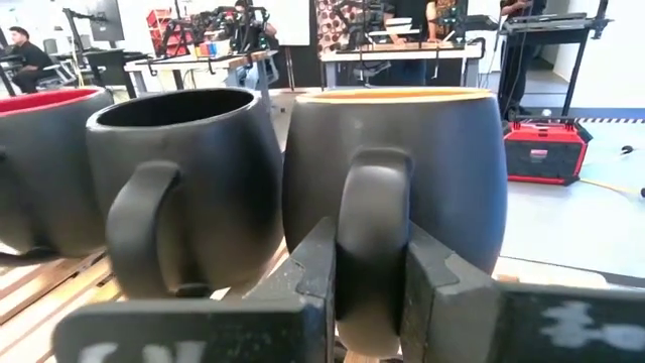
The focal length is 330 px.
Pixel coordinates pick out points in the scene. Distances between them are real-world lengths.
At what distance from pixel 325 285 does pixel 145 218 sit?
3.55 inches

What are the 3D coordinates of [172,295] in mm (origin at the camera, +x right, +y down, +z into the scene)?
(-64, 49, 139)

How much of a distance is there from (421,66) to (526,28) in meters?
0.747

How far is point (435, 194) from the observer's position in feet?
0.340

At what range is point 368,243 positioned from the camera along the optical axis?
0.266ft

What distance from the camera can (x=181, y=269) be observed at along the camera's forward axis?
0.513ft

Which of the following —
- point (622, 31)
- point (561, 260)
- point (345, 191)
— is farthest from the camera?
point (622, 31)

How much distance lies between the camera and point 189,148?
0.463 feet

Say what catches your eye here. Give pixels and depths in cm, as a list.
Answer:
- orange mug (403, 171): 9.2 cm
- black mug (191, 171): 14.2 cm

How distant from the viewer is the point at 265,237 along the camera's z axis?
0.173 m

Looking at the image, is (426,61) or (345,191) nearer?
(345,191)

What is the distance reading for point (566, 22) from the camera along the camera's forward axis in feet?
7.334

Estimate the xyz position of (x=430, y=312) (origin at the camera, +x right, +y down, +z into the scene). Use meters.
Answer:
(0.021, 0.026, 0.064)

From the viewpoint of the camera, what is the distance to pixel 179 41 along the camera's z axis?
3.273m

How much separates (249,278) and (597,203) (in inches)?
90.16

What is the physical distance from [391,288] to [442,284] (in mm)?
21

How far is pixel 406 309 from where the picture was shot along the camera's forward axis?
78 mm

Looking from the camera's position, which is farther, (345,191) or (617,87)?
(617,87)
